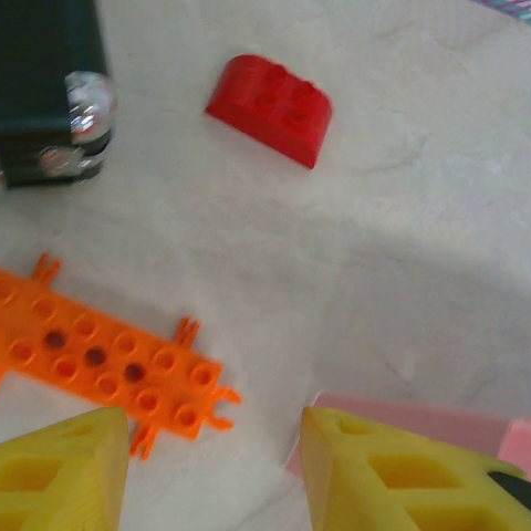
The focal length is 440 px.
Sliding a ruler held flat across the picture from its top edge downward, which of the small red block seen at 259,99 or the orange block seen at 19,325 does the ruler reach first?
the small red block
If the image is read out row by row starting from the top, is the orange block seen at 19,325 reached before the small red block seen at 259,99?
no
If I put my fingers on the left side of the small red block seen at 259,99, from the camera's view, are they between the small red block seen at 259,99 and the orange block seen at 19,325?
yes
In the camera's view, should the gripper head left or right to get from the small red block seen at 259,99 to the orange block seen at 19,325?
left
